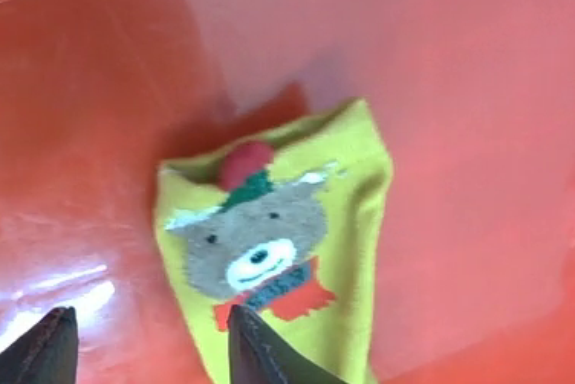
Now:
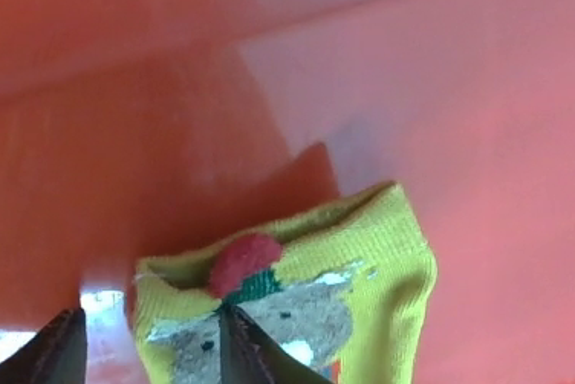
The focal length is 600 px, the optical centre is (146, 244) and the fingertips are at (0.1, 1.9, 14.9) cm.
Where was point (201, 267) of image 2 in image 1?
[211, 167]
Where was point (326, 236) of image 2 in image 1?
[307, 142]
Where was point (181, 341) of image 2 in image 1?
[191, 233]
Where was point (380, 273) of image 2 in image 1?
[349, 173]
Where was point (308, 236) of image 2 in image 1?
[293, 142]
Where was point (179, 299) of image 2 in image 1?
[194, 191]
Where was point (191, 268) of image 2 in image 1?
[203, 168]
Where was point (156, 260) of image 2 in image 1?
[175, 161]
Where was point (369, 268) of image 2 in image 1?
[341, 168]
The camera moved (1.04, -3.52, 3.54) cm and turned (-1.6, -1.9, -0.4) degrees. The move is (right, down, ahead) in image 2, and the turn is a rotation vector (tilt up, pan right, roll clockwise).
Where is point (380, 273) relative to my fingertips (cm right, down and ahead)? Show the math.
Same point in image 1: (349, 173)
Lens distortion: small
Without the rotation = (349, 173) rotated by (1.6, 1.9, 0.4) degrees = (373, 157)
Shift in y = 157 - 273 = -116 px
Pixels from centre = 157 - 244 = -87 px
Depth = (focal length × move down - pixels from centre × move ahead) / shift = (600 × (-3.52) - (-87) × 3.54) / (-116) = (-2112 - (-307.98)) / (-116) = -1804.02 / (-116) = 15.6 cm
Right of the camera = (x - centre x) × depth / focal length = (380 - 146) × 15.6 / 600 = 6.1 cm
Down from the camera = (y - centre y) × depth / focal length = (273 - 244) × 15.6 / 600 = 0.8 cm
From the fingertips = (right, down, depth) - fingertips = (6.1, 0.8, 15.6) - (0.1, 1.9, 14.9) = (6.0, -1.1, 0.7) cm
Is that point where the fingertips would close? no
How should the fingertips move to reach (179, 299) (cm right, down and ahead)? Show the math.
Same point in image 1: (194, 191)
Lens distortion: small
Without the rotation = (194, 191) rotated by (1.6, 1.9, 0.4) degrees = (215, 174)
Shift in y = 174 - 299 = -125 px
Pixels from centre = 174 - 244 = -70 px
Depth = (focal length × move down - pixels from centre × move ahead) / shift = (600 × (-3.52) - (-70) × 3.54) / (-125) = (-2112 - (-247.8)) / (-125) = -1864.2 / (-125) = 14.9 cm
Right of the camera = (x - centre x) × depth / focal length = (179 - 146) × 14.9 / 600 = 0.8 cm
Down from the camera = (y - centre y) × depth / focal length = (299 - 244) × 14.9 / 600 = 1.4 cm
From the fingertips = (right, down, depth) - fingertips = (0.8, 1.4, 14.9) - (0.1, 1.9, 14.9) = (0.7, -0.5, 0.0) cm
Is that point where the fingertips would close? yes
